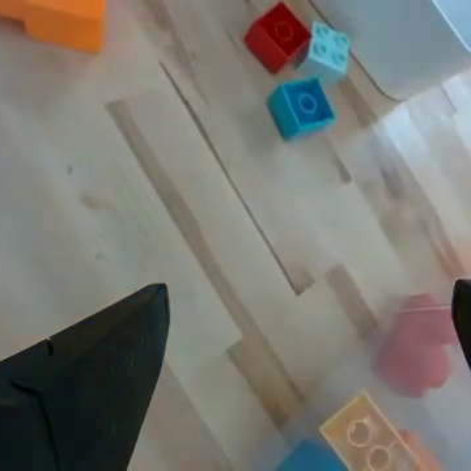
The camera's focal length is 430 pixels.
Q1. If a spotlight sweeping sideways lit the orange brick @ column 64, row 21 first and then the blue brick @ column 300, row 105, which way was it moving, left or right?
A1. Right

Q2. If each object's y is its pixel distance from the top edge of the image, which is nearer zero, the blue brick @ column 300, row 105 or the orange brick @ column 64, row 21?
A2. The orange brick

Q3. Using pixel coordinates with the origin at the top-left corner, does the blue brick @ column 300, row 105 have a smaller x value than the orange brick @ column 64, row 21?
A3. No

